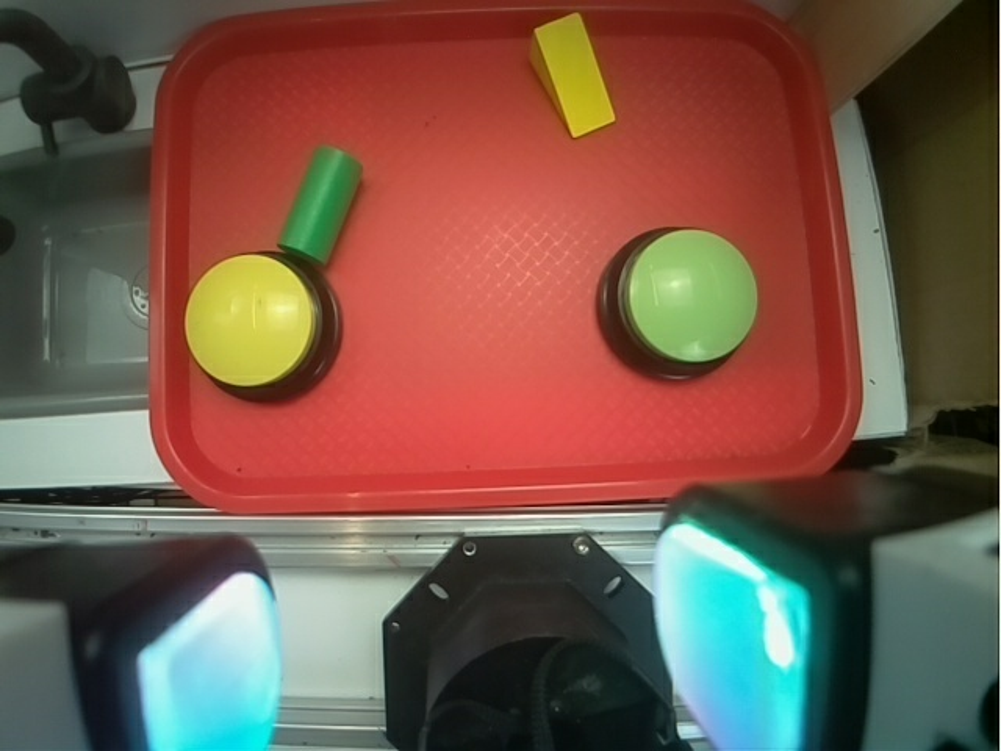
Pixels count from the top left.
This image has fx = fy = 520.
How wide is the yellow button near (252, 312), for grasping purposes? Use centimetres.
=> 7.3 cm.
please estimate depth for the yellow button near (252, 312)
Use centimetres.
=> 28.0 cm.
